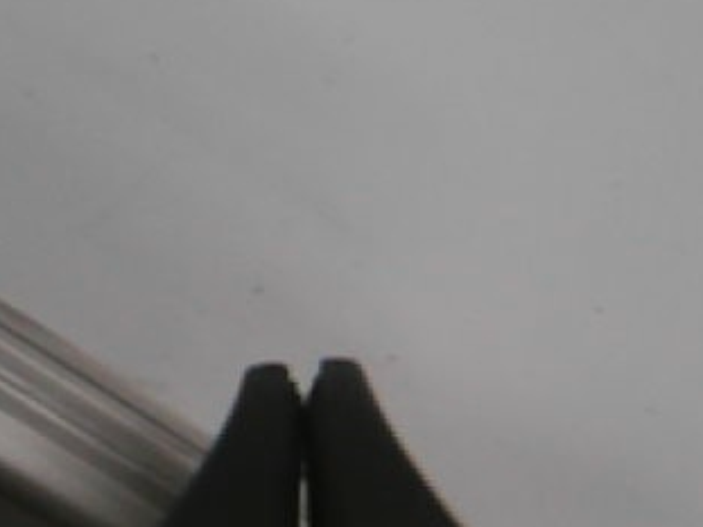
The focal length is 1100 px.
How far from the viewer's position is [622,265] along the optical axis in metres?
0.180

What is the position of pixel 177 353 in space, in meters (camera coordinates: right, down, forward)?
(-0.026, 0.013, 0.164)

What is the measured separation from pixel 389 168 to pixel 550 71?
31 mm

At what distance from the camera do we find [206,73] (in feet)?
0.533

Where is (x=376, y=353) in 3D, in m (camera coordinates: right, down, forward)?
(0.004, 0.014, 0.172)

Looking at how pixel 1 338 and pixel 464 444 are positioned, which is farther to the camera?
pixel 464 444

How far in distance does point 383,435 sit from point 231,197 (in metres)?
0.075

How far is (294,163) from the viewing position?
6.56 inches

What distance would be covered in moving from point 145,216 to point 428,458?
0.057 meters

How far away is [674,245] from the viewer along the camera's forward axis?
7.18 inches

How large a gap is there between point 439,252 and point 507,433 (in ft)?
0.099

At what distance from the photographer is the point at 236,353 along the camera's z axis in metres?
0.167

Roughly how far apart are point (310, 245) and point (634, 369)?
5.7 centimetres

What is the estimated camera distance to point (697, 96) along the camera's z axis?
18.1 cm

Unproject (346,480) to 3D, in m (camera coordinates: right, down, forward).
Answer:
(0.000, 0.017, 0.090)

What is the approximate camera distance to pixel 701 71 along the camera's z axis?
0.594ft

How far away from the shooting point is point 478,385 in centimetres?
17.6

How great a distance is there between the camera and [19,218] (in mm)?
157
